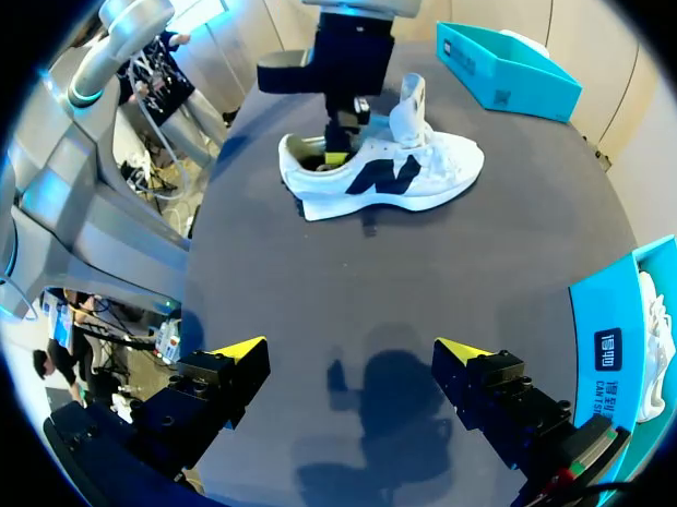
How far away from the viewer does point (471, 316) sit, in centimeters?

24 cm, roughly.

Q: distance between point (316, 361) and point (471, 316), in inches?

About 8 in.

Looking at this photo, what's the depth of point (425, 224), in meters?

0.30 m, roughly.

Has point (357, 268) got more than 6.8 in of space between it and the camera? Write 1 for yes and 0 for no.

1

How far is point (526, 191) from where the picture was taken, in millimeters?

About 277 mm.

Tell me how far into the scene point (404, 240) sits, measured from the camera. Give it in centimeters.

30 cm from the camera.

